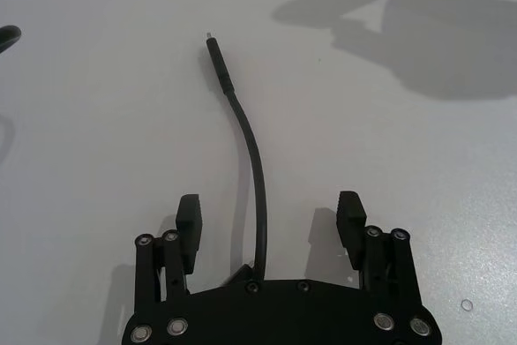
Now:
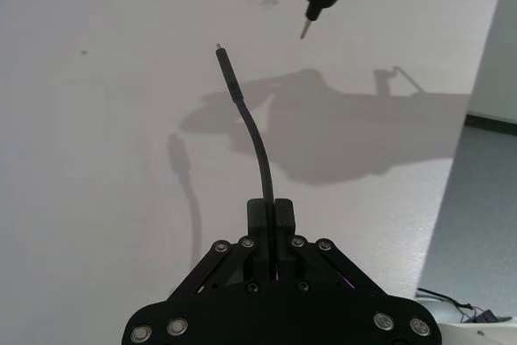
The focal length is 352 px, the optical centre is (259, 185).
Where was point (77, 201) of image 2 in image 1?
[147, 83]
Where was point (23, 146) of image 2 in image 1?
[94, 20]
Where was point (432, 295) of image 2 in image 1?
hidden
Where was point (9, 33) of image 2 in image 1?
out of view
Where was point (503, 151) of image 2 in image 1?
out of view
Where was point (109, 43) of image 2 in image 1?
out of view
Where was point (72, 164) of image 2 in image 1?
[146, 44]
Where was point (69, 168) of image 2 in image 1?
[142, 47]
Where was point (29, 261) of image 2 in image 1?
[89, 140]
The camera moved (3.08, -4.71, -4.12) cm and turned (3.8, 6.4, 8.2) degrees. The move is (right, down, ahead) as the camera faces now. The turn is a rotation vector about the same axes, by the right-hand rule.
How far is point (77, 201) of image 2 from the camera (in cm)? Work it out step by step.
Match in image 1: (147, 83)
Lens distortion: small
Without the rotation = (147, 83) rotated by (-3.8, -6.4, -8.2) degrees = (92, 124)
Shift in y = 124 − 201 = -77 px
Pixels from centre = 124 − 185 = -61 px
Depth = (focal length × move down − pixels from centre × move ahead) ÷ shift = (352 × (-4.71) − (-61) × (-4.12)) ÷ (-77) = (-1657.92 − 251.32) ÷ (-77) = -1909.24 ÷ (-77) = 24.8 cm
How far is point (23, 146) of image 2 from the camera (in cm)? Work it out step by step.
Match in image 1: (94, 20)
Lens distortion: small
Without the rotation = (94, 20) rotated by (-3.8, -6.4, -8.2) degrees = (27, 67)
Shift in y = 67 − 146 = -79 px
Pixels from centre = 67 − 185 = -118 px
Depth = (focal length × move down − pixels from centre × move ahead) ÷ shift = (352 × (-4.71) − (-118) × (-4.12)) ÷ (-79) = (-1657.92 − 486.16) ÷ (-79) = -2144.08 ÷ (-79) = 27.1 cm
